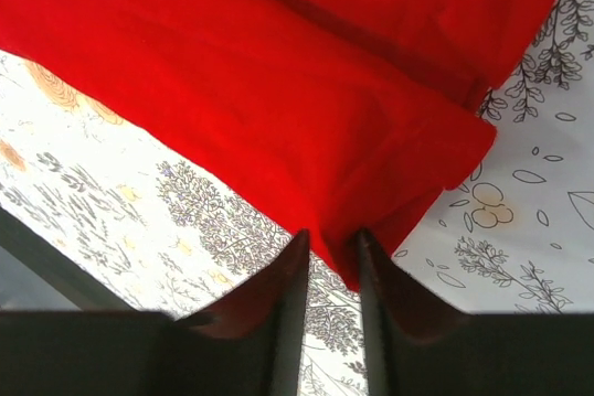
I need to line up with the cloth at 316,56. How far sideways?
Left by 5 millimeters
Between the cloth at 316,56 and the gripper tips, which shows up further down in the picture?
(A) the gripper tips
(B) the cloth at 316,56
(A) the gripper tips
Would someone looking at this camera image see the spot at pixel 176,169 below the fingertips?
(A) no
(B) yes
(A) no
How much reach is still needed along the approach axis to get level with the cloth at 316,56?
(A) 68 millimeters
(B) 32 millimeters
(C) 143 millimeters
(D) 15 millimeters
(B) 32 millimeters
